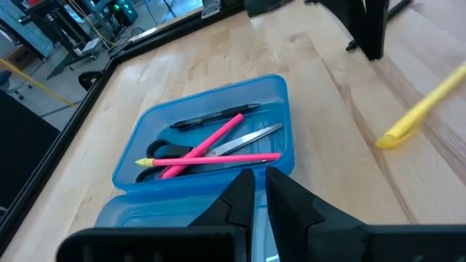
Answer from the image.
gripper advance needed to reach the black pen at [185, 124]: 9.2 in
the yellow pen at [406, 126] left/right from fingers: 5.9 in to the right
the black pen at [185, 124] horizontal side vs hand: Left
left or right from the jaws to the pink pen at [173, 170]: Left
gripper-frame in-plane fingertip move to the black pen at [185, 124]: 3.3 in to the left and 2.0 in down
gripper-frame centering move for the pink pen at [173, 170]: 3.2 in to the left and 3.1 in down
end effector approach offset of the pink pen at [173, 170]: 5.8 in
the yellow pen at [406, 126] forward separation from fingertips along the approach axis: 4.4 in
